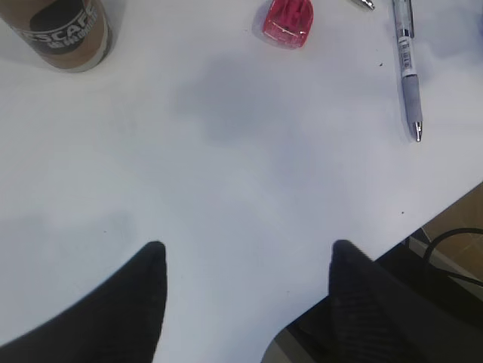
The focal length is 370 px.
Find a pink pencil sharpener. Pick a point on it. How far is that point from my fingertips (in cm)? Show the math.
Where the fingertips would meet: at (249, 267), depth ~ 12.0 cm
Pink pencil sharpener: at (286, 18), depth ~ 29.8 cm
Ahead = object depth - fingertip depth = 29.8 - 12.0 = 17.8 cm
Right of the fingertips ~ 3.3 cm
Down from the fingertips ~ -15.2 cm
Total distance = sqrt(ahead**2 + right**2 + down**2) = sqrt(17.8**2 + 3.3**2 + (-15.2)**2) = 23.6 cm
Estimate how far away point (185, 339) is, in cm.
27.8
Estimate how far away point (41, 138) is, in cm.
28.3
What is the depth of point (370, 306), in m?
0.088
